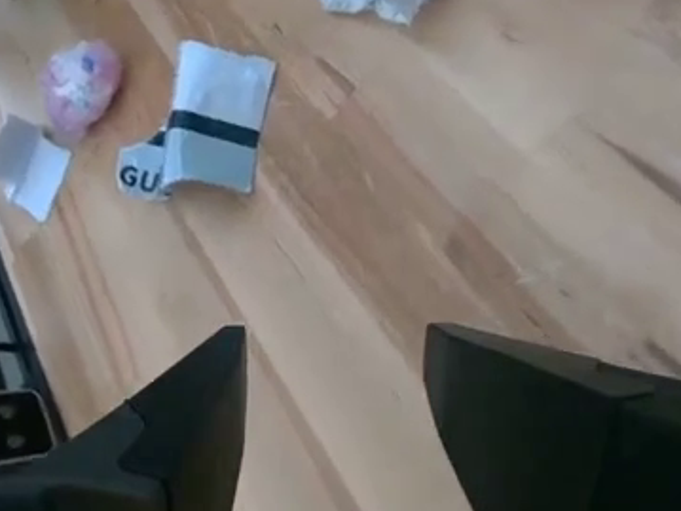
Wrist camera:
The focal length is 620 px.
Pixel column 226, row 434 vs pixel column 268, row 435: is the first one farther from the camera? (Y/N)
N

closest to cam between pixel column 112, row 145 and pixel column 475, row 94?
pixel column 475, row 94

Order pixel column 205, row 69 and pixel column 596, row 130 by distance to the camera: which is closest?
pixel column 596, row 130

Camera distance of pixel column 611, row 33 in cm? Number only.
21.2

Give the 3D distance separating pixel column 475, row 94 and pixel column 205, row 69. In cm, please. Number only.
12.1

